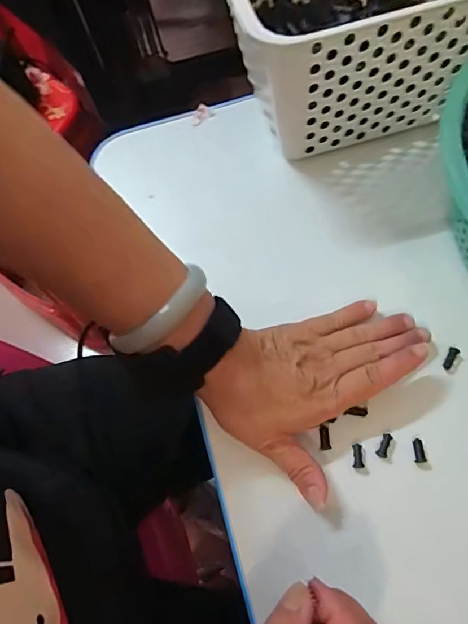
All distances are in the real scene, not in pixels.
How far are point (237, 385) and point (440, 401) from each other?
15.0 centimetres

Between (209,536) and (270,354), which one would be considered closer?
(270,354)

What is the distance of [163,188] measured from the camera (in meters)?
0.42

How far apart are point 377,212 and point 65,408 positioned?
0.32 meters

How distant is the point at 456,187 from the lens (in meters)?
0.28

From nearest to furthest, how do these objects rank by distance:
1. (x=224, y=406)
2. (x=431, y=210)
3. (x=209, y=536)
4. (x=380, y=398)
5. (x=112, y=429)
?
(x=224, y=406), (x=380, y=398), (x=431, y=210), (x=112, y=429), (x=209, y=536)

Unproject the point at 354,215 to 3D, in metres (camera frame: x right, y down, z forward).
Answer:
(0.103, -0.079, 0.384)

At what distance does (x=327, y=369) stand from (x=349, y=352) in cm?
2.3

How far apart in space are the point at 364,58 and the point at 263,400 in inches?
9.73

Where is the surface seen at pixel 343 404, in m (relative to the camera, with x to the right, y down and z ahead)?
(0.073, 0.062, 0.284)

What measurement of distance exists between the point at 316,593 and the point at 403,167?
345mm

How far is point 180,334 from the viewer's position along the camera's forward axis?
260 millimetres

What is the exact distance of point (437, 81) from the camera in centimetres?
36.2

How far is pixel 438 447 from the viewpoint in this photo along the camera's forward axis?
28.8 centimetres

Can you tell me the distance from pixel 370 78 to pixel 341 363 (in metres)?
0.21

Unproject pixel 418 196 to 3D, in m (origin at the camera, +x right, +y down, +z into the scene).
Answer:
(0.158, -0.096, 0.386)

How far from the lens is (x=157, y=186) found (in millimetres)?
424

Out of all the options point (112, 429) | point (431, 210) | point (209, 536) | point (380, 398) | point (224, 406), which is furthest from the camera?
point (209, 536)

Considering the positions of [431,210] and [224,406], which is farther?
[431,210]

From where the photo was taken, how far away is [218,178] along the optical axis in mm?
420

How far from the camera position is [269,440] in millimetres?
277

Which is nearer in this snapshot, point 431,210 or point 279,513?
point 279,513

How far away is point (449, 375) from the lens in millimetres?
307
